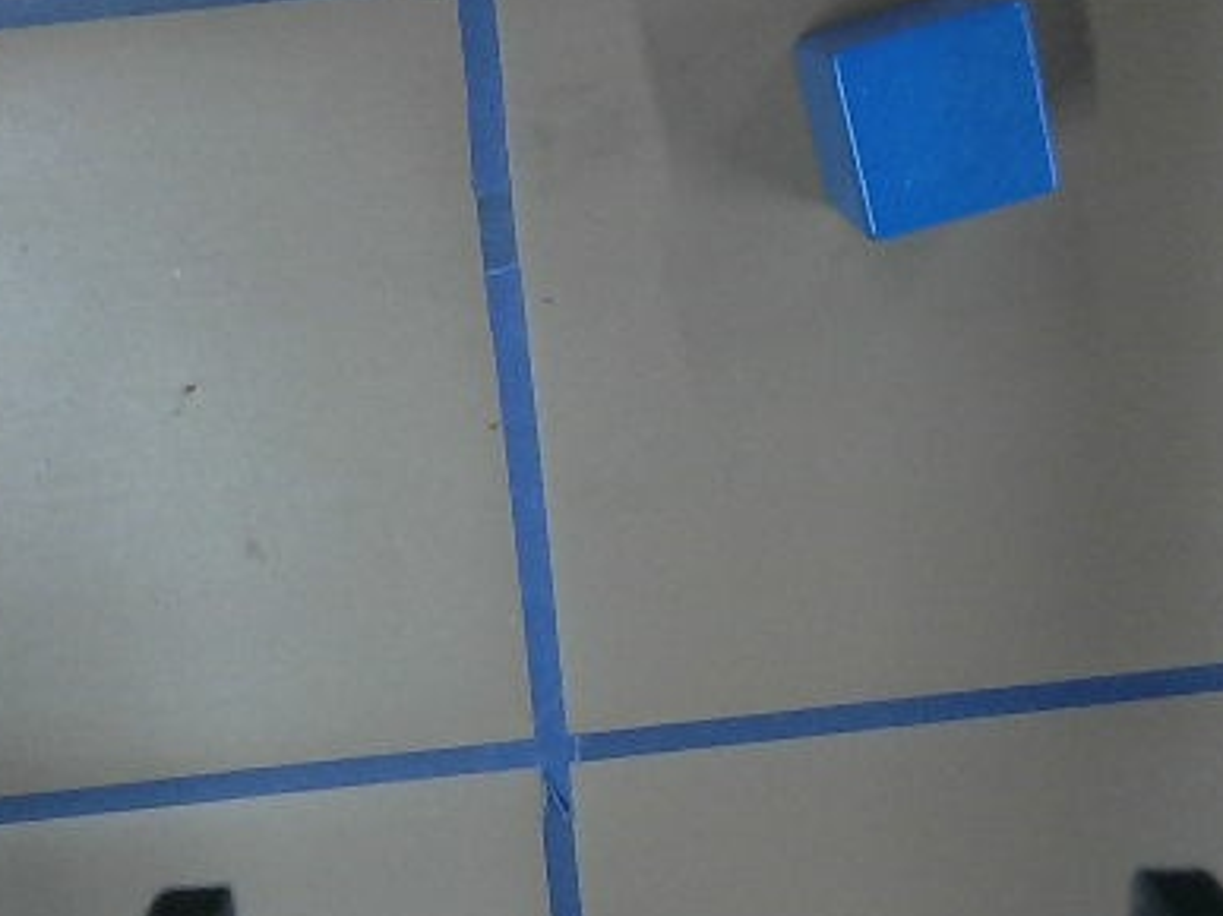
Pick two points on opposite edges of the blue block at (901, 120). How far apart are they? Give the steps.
True span ≈ 5.7 cm
Endpoints: (818, 141), (1041, 85)
Span in pixels = √((1041 - 818)² + (141 - 85)²) = 230 px
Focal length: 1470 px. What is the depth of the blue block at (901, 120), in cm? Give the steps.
Depth = focal length · true span / span in pixels = 1470 · 5.7 / 230 = 36.4 cm
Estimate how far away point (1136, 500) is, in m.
0.448
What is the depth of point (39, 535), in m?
0.433
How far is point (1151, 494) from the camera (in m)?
0.447
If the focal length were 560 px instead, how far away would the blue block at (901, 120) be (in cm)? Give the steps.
Depth = focal length · true span / span in pixels = 560 · 5.7 / 230 = 13.9 cm
